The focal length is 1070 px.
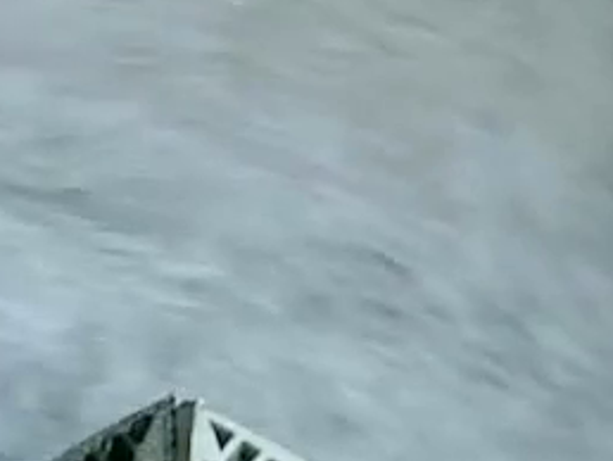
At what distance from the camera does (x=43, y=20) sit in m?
0.25

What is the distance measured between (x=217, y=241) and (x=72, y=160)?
3.8cm

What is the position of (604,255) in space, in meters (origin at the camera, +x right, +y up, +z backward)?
(0.061, -0.005, -0.226)

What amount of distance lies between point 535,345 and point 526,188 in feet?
0.13

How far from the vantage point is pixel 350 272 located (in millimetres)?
218

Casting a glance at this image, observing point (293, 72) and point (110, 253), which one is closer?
point (110, 253)

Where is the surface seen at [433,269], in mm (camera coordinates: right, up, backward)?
(26, -8, -220)

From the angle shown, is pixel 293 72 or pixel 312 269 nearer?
pixel 312 269

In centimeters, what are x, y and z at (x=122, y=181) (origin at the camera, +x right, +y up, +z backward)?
(-3.9, 1.0, -22.6)

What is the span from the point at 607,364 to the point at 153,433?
11.4cm

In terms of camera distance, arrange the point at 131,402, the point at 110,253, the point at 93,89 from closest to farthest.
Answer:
the point at 131,402, the point at 110,253, the point at 93,89

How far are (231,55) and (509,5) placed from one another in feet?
0.23

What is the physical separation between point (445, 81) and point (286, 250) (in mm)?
62

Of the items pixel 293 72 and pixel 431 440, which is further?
pixel 293 72

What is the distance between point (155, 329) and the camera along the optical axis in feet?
0.67

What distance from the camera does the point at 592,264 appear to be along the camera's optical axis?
0.22 meters

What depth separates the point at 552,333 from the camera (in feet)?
0.70

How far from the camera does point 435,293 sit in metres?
0.22

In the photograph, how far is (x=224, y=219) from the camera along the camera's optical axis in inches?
8.77

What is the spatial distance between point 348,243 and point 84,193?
56 millimetres

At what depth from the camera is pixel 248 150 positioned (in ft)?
0.77

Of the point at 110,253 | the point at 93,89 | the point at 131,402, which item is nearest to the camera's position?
the point at 131,402

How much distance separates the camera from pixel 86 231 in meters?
0.22
